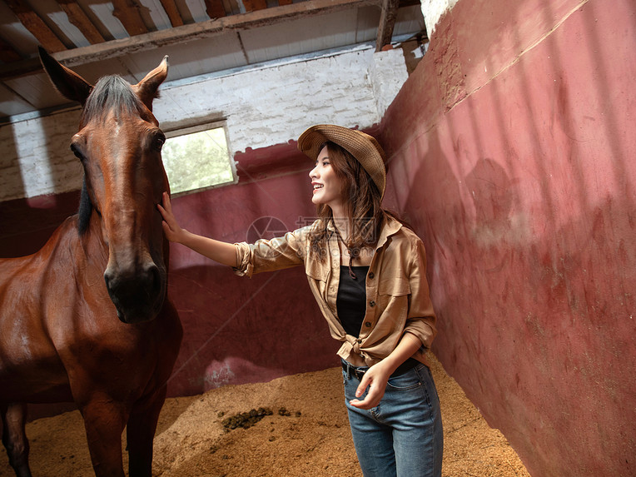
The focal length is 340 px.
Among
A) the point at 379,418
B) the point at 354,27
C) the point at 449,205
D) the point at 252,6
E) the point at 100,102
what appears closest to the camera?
the point at 379,418

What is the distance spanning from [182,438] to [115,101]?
8.95 feet

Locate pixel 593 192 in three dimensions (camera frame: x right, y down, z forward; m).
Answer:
(0.91, -0.15, 1.13)

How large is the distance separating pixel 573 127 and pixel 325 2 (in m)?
2.68

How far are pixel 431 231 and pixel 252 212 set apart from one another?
6.08 ft

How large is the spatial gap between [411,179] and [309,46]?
200 cm

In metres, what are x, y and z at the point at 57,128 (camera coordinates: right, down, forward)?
(-2.94, -1.24, 3.76)

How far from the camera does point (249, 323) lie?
11.7 feet

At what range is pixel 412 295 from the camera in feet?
4.08

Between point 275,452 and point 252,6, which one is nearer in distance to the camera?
point 275,452

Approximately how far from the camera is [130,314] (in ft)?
4.13

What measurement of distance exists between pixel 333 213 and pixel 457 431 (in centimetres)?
184

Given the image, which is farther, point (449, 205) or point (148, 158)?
point (449, 205)

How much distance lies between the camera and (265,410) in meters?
3.06

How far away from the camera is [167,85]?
3.77m

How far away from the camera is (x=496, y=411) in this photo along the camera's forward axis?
6.91 ft

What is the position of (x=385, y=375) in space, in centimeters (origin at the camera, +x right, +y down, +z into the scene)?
(21, 43, 107)

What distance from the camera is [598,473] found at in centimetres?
131

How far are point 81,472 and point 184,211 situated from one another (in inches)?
94.2

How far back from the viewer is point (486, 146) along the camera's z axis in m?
1.75

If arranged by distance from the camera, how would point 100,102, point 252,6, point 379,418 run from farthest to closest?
point 252,6 > point 100,102 > point 379,418

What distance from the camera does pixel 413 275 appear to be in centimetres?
125

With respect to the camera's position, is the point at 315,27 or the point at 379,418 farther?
the point at 315,27
